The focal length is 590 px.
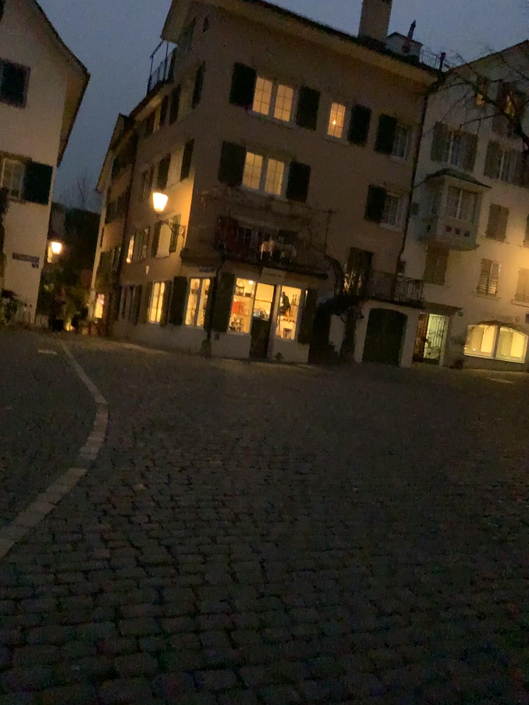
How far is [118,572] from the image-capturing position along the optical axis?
2.79 metres

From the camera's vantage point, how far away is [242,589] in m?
2.79

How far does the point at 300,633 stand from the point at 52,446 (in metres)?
2.97

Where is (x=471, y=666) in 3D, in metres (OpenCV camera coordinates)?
(0.83, 1.29, 2.36)

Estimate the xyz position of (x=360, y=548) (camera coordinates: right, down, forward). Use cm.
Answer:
(58, 122, 352)

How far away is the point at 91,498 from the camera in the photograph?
12.3 ft

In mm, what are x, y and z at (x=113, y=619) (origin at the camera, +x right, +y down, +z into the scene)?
(-608, 1111, 2377)

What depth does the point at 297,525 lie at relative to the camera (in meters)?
3.76

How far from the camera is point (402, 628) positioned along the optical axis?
262 centimetres

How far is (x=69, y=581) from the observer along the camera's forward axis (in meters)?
2.66

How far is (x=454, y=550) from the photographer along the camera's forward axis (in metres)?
3.66

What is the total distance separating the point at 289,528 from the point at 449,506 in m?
1.58

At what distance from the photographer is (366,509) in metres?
4.28

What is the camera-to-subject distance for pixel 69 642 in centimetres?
219

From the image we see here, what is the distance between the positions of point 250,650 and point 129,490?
1932 mm
